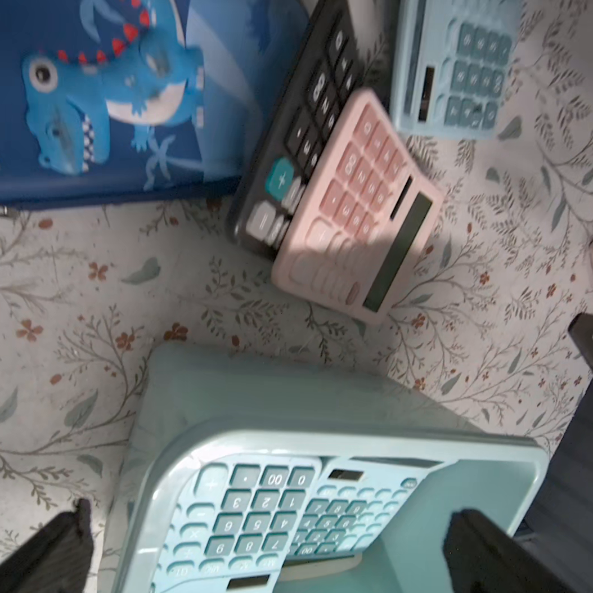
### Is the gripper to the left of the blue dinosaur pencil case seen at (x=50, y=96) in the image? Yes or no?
No.

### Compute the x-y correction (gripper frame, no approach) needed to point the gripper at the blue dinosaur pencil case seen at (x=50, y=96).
Left: 98 millimeters / up: 93 millimeters.

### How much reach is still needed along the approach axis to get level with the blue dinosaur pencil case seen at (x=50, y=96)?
137 millimeters.

